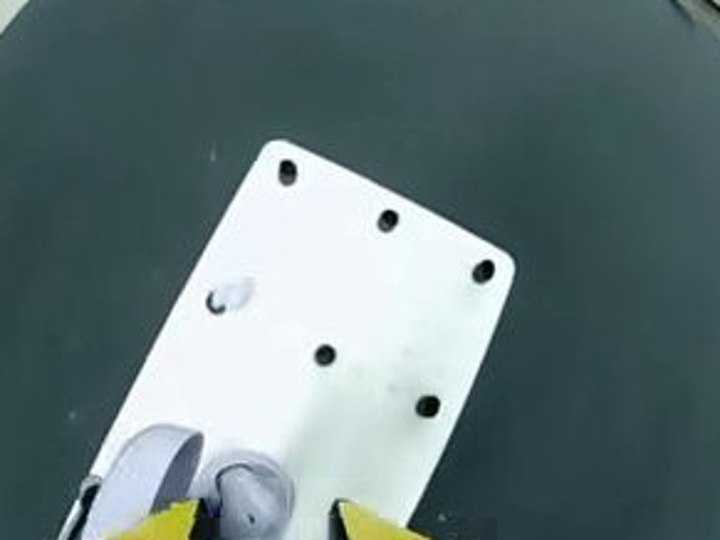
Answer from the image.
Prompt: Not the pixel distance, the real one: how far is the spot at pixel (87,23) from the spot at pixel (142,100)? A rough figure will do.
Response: 9 centimetres

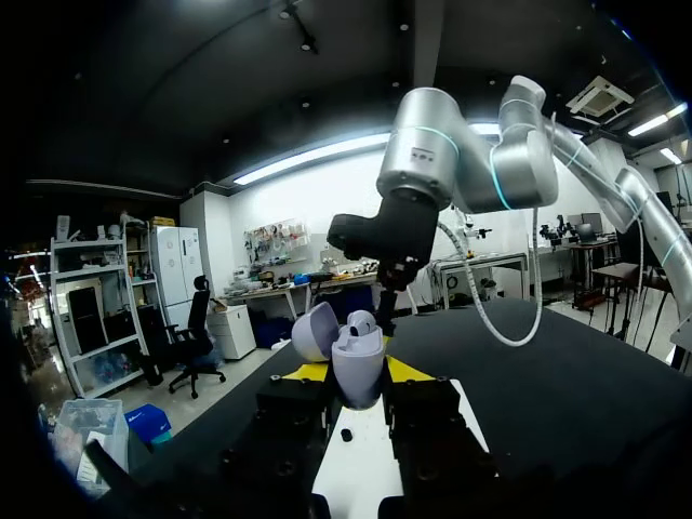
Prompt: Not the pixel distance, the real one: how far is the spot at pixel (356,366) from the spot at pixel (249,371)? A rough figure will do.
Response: 246 centimetres

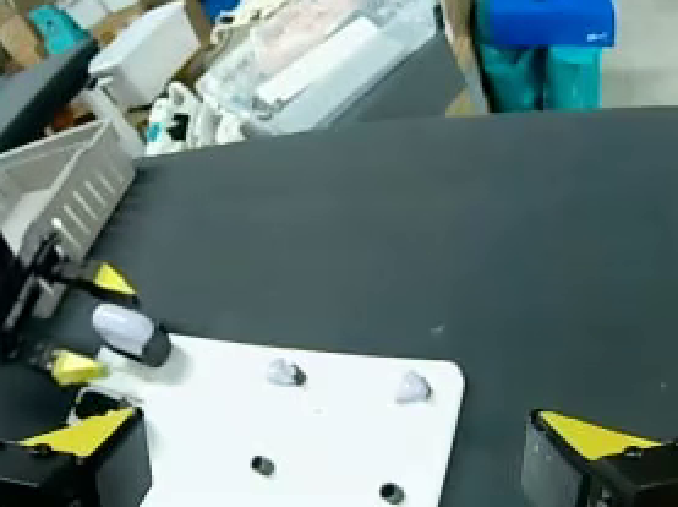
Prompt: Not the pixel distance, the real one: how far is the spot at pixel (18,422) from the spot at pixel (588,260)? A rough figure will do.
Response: 49 centimetres

